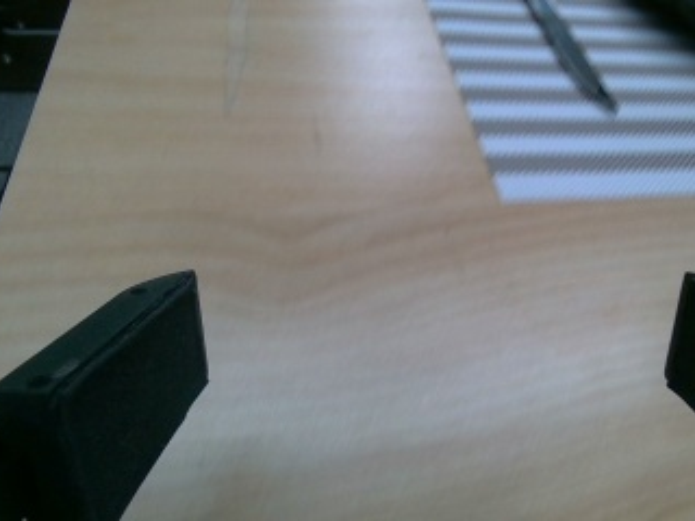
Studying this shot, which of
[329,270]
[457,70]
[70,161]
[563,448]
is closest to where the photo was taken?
[563,448]

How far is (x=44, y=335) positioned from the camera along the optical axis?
14.8cm

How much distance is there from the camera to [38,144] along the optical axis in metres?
0.191

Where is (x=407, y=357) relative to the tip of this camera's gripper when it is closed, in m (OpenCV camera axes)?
(-0.001, 0.023, 0.038)

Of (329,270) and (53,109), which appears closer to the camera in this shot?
(329,270)

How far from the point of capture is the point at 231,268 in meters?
0.165

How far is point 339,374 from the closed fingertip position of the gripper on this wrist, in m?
0.049

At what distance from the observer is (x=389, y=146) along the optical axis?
20.1 centimetres

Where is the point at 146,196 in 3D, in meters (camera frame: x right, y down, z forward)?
(-0.073, -0.023, 0.180)

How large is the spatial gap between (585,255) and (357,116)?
0.113 m

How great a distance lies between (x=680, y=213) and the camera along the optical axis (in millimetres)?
190

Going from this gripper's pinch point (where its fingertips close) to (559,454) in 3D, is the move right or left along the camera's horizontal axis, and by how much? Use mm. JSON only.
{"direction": "right", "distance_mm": 43}

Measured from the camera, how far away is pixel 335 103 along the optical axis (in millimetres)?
214

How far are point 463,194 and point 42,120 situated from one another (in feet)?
0.558

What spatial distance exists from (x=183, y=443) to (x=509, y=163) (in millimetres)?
162

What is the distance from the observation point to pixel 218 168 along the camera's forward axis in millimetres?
189

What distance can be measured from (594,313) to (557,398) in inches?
1.47

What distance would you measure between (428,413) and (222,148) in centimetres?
13.0

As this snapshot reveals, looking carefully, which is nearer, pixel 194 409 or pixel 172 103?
pixel 194 409

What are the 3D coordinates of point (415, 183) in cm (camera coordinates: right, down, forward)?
(2.8, -3.1, 19.1)

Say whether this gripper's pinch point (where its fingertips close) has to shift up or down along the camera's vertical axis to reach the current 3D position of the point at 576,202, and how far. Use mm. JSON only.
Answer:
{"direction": "up", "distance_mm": 32}

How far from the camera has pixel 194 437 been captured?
0.442 feet

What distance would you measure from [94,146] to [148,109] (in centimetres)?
2.8

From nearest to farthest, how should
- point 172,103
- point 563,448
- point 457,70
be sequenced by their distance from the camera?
point 563,448
point 172,103
point 457,70

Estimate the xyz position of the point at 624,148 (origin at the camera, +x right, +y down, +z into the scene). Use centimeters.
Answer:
(13.1, -5.3, 21.0)

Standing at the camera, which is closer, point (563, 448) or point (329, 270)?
point (563, 448)

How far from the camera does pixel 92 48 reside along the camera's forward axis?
22.4 cm
